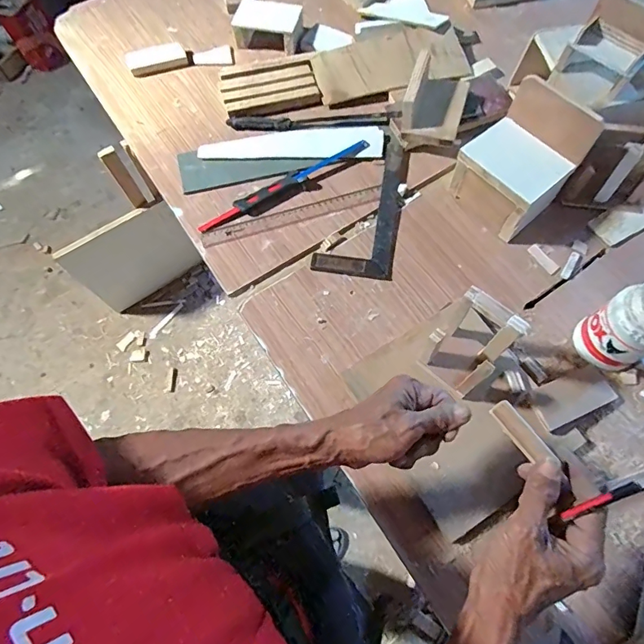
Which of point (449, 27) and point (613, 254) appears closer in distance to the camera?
point (613, 254)

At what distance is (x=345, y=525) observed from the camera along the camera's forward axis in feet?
3.930

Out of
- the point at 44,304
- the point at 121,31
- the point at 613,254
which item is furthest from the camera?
the point at 44,304

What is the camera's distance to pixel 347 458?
367 mm

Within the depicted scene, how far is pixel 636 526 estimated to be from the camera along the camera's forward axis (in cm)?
50.0

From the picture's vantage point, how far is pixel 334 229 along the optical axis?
67.6 cm

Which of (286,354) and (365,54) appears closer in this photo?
(286,354)

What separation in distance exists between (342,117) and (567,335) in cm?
51.4

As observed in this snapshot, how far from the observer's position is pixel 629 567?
48.7cm

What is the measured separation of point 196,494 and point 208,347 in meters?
1.082

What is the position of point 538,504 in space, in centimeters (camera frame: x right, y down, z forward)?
(16.6, 14.0, 32.8)

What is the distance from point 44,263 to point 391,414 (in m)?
1.678

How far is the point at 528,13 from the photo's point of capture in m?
0.876

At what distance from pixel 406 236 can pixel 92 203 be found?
146.7 centimetres

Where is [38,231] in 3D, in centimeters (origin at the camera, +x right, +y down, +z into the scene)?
(-107.5, -34.4, 166.1)

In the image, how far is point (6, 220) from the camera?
171.3 cm

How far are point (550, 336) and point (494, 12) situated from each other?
0.705 m

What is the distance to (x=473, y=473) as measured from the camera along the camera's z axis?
20.14 inches

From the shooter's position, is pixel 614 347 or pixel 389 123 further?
pixel 389 123

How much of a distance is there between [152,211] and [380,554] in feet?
4.164

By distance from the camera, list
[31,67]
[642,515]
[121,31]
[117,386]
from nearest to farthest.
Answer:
[642,515]
[121,31]
[117,386]
[31,67]

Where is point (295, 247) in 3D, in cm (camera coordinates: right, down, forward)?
(-4.1, -11.4, 66.3)

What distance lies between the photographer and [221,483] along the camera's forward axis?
363 millimetres
